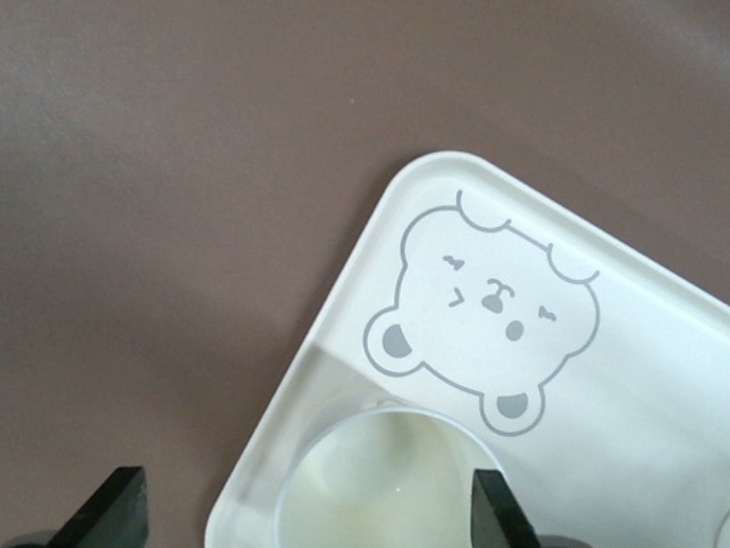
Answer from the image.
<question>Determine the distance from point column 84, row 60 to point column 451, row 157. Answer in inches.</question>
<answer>It comes to 6.5 inches.</answer>
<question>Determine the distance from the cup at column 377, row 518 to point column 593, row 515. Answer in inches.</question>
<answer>It comes to 4.3 inches.</answer>
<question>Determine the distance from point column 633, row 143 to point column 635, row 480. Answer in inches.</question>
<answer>It comes to 6.4 inches.</answer>
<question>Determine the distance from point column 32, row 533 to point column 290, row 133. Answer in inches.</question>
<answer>It comes to 8.2 inches.</answer>
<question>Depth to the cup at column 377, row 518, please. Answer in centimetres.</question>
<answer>23.5 centimetres or so.</answer>
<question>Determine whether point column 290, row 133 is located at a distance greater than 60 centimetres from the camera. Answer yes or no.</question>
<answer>no</answer>
